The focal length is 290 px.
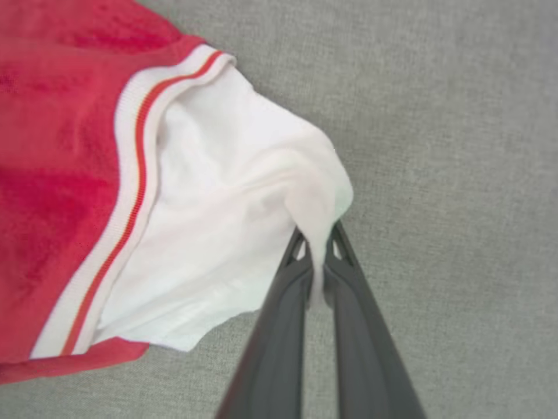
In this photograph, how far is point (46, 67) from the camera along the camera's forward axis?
0.14m

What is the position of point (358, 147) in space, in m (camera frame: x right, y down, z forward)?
(0.042, -0.033, 0.145)

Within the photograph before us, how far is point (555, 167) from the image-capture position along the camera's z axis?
0.15 m

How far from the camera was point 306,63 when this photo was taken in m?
0.14

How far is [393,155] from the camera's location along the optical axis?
0.478ft

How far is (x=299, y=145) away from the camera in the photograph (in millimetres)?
132

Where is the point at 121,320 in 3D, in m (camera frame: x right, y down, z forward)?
(-0.080, 0.056, 0.152)

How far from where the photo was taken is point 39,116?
0.14 metres

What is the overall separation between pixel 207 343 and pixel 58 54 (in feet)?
0.53

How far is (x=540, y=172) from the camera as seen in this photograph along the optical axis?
0.15m

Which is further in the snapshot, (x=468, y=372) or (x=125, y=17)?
(x=468, y=372)

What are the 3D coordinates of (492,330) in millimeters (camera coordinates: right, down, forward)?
(132, 76, 158)

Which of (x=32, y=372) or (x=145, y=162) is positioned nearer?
(x=145, y=162)

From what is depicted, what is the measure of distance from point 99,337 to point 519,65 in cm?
27.5

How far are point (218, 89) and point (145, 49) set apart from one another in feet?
0.13

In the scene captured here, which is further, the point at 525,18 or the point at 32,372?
the point at 32,372

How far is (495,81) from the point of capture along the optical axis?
0.14 m

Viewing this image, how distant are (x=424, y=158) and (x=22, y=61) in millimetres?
204

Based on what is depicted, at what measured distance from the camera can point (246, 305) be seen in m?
0.15

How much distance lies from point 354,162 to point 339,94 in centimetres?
3.5

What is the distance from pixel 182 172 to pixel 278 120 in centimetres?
5.3
